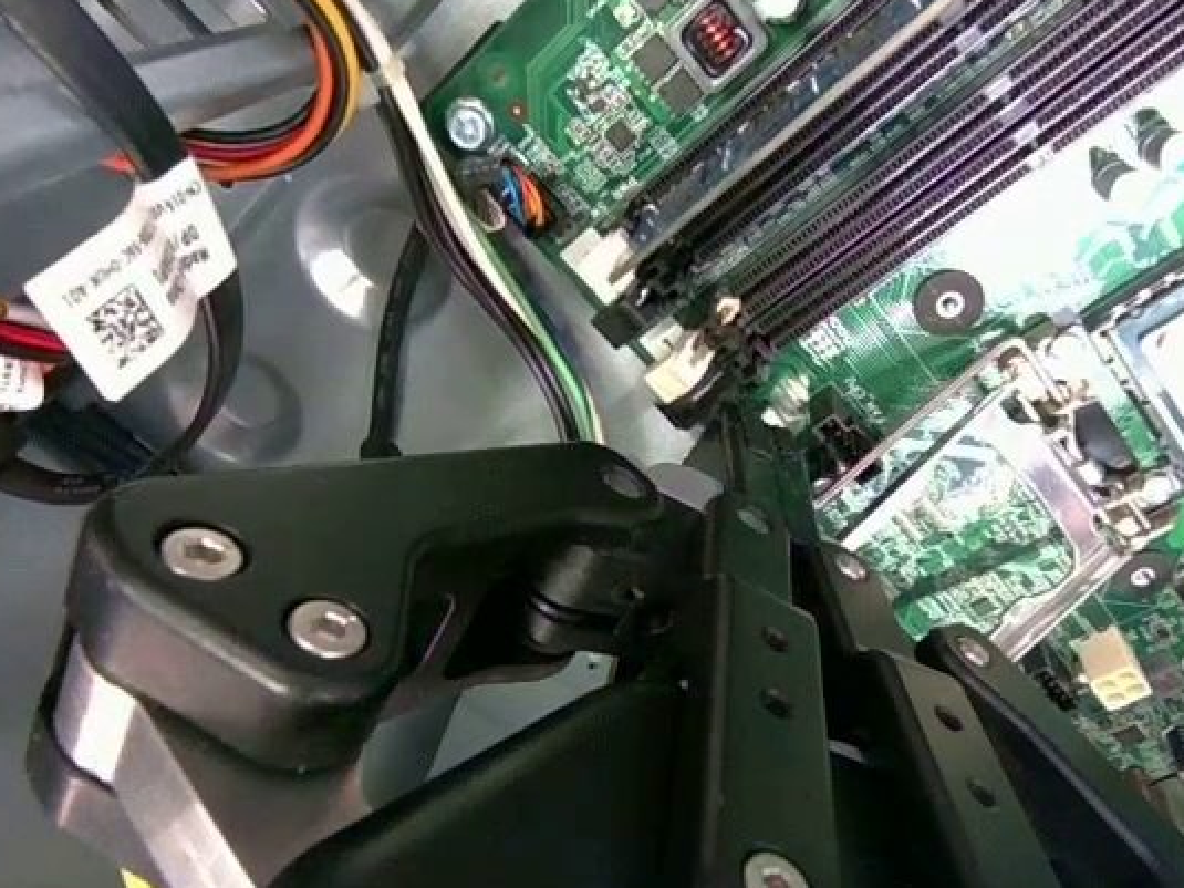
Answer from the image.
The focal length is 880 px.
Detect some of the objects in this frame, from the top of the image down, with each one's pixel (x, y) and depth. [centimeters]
1. metal screw: [470, 127]; 14.1 cm
2. black cable: [412, 260]; 16.4 cm
3. metal screw: [622, 481]; 11.6 cm
4. metal screw: [206, 554]; 7.3 cm
5. metal screw: [322, 630]; 7.2 cm

